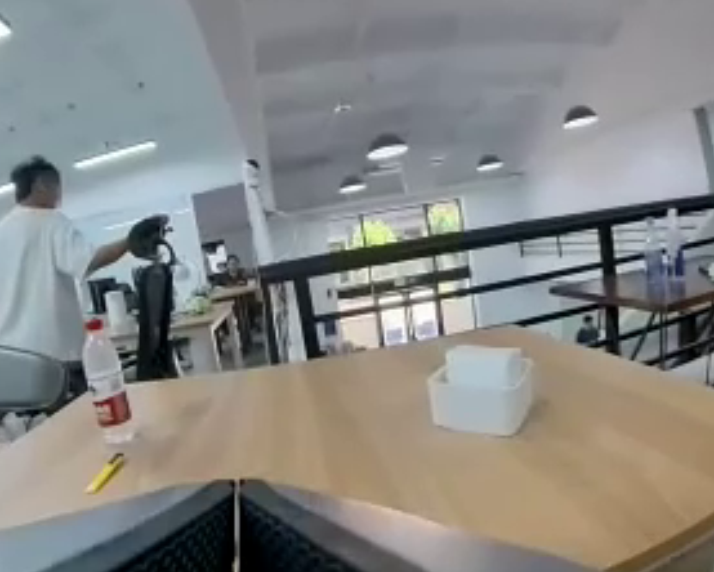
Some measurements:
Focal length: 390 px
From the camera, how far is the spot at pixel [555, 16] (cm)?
423.6cm

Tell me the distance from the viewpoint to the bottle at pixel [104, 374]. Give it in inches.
21.3in

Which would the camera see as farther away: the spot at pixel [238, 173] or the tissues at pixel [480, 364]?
the spot at pixel [238, 173]

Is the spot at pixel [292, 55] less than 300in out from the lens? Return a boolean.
true

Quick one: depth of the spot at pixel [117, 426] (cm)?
54.7cm

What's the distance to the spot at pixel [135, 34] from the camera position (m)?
3.195m

